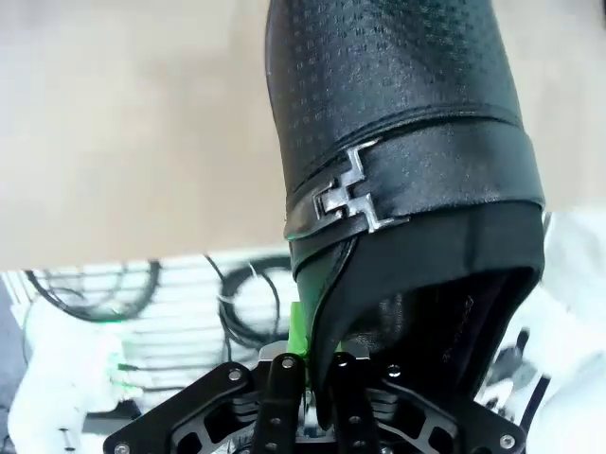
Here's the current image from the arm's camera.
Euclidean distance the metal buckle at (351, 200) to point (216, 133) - 22.7 centimeters
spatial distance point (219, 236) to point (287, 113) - 23.9 centimeters
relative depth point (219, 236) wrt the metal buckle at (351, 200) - 23.9 centimeters
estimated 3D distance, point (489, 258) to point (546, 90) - 39.2 centimeters
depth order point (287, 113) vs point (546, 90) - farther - point (546, 90)
